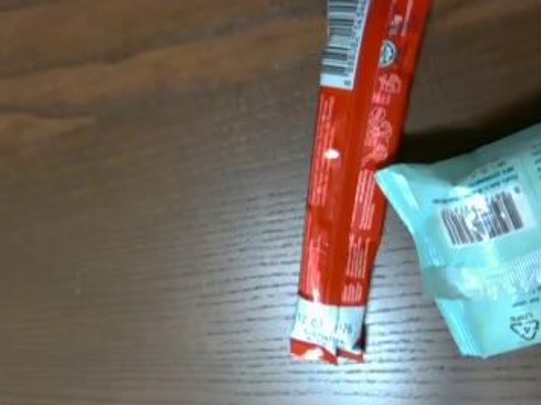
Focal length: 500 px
Compared with panning right, does panning the camera left carry more or less chance of the barcode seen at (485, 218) blocking the middle of the view?
Answer:
less
If the camera rolled a full turn around its lens axis, which side of the image would the barcode be on, left or right?
Answer:
right
